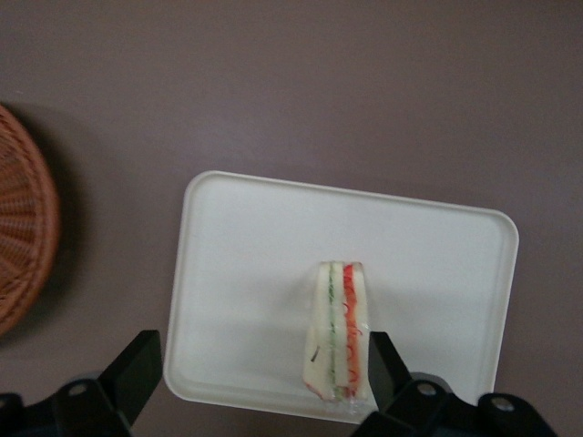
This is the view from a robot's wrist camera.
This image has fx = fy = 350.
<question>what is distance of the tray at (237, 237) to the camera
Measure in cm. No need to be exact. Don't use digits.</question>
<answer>Forty centimetres.</answer>
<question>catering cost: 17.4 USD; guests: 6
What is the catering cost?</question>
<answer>17.4 USD</answer>
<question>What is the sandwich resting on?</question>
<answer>The white tray.</answer>
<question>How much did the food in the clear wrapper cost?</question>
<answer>I can't tell its cost from the photo.</answer>
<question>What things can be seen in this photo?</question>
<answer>A wrapped sandwich, a white tray, part of a brown woven basket and two black gripper fingers are in view.</answer>
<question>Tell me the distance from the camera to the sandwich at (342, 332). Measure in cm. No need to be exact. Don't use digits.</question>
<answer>Thirty-six centimetres.</answer>
